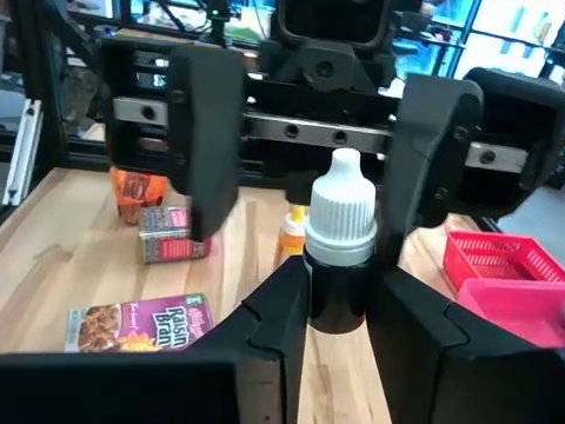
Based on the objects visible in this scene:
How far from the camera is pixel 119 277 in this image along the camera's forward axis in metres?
0.449

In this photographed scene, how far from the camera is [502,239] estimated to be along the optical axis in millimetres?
558

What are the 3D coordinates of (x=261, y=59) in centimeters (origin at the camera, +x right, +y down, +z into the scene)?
(-0.9, -6.5, 16.4)

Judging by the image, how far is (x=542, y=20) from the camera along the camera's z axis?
327.6 centimetres

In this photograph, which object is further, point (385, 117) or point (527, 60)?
point (527, 60)

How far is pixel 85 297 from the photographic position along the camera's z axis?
1.369 ft

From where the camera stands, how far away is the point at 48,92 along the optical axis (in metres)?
0.557

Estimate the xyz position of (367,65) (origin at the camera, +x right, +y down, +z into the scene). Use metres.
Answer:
(0.036, -0.061, 0.157)

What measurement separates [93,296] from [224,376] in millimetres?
439

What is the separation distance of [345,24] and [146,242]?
1.193 ft

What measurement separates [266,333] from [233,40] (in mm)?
1718

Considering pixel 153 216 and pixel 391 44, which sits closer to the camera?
pixel 391 44

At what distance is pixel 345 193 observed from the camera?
0.081 metres

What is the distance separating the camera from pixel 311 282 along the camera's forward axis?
93 mm

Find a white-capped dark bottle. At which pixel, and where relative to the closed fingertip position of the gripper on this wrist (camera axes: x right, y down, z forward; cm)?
(338, 259), offset (-0.4, -0.7, -2.2)

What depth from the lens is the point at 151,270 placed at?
468 mm

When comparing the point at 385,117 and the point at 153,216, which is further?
the point at 153,216

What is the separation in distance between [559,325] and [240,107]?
1.806ft
